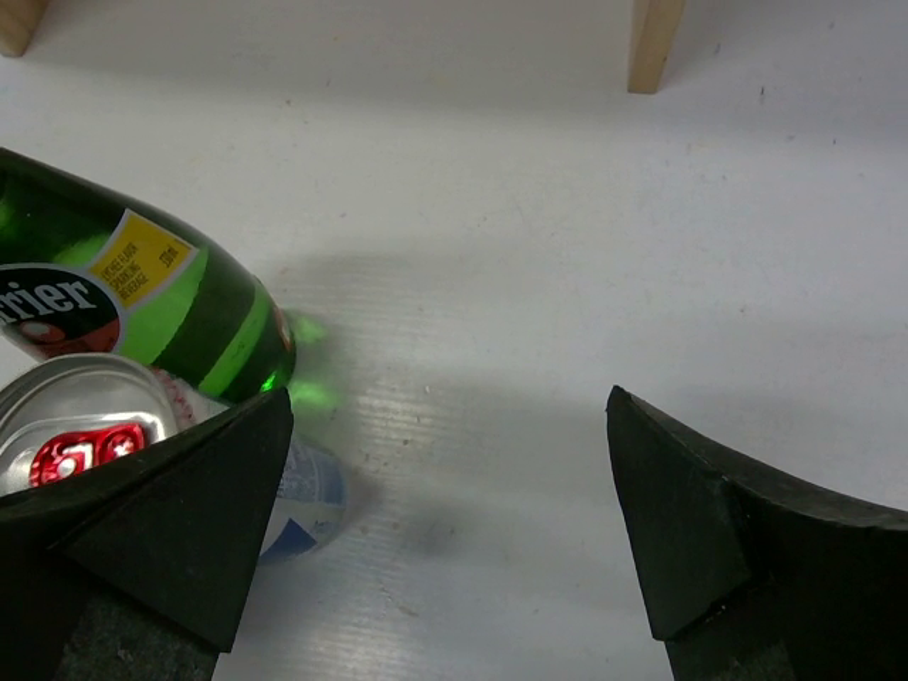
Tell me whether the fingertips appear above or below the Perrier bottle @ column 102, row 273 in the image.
Below

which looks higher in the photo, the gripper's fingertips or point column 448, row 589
The gripper's fingertips

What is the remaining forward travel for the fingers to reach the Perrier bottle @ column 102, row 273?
2.8 cm

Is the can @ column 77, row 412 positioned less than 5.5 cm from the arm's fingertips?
No

